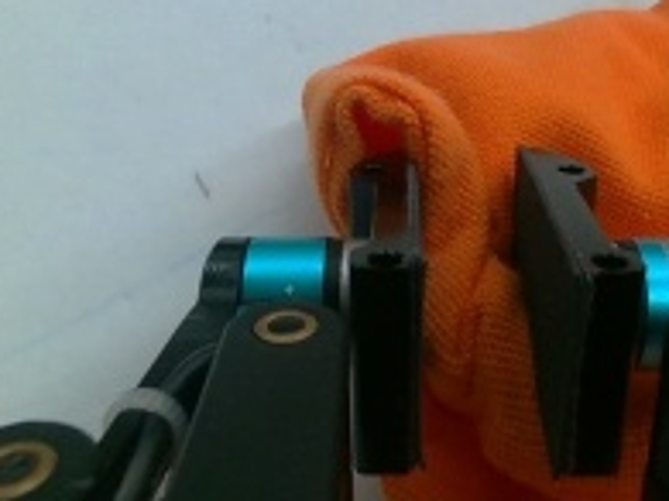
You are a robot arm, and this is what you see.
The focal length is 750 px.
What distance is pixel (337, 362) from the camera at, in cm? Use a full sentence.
From where the picture was taken, pixel (337, 362) is about 7 cm away.
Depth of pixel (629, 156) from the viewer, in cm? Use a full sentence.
From the lens, pixel (629, 156) is about 11 cm away.
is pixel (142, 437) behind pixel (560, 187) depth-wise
No.
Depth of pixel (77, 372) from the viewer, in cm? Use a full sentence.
The depth at pixel (77, 372) is 12 cm.
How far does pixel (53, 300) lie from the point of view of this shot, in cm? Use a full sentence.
The distance between the lens and pixel (53, 300) is 13 cm.
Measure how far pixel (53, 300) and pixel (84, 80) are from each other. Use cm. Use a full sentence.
Pixel (53, 300) and pixel (84, 80) are 5 cm apart.
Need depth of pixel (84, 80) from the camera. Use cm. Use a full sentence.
Looking through the camera, pixel (84, 80) is about 15 cm away.
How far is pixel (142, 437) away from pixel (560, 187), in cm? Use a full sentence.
As the crow flies, pixel (142, 437) to pixel (560, 187) is 6 cm.
